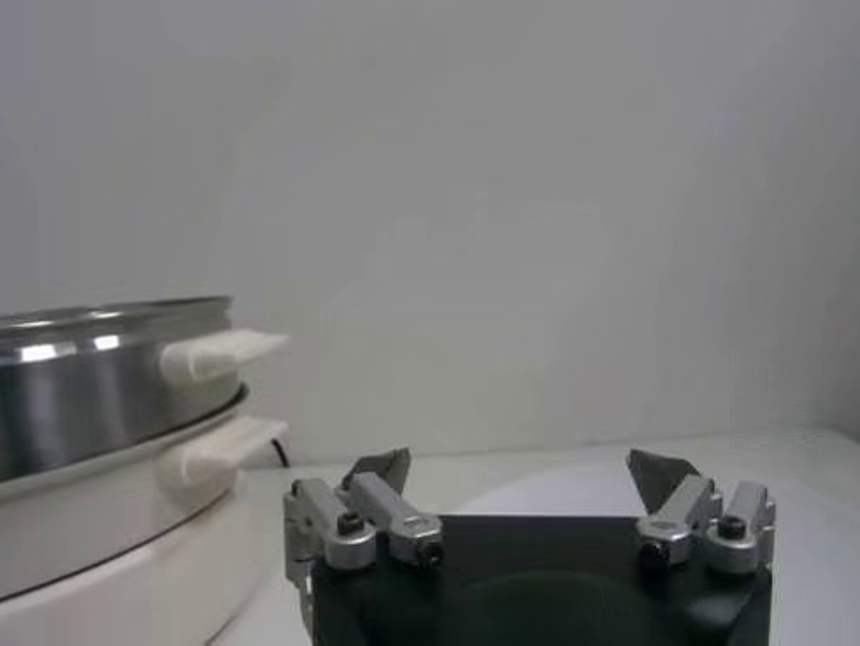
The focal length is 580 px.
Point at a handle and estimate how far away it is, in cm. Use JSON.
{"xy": [204, 357], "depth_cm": 34.2}
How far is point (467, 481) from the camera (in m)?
0.614
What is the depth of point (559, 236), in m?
0.660
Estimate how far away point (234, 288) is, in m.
0.687
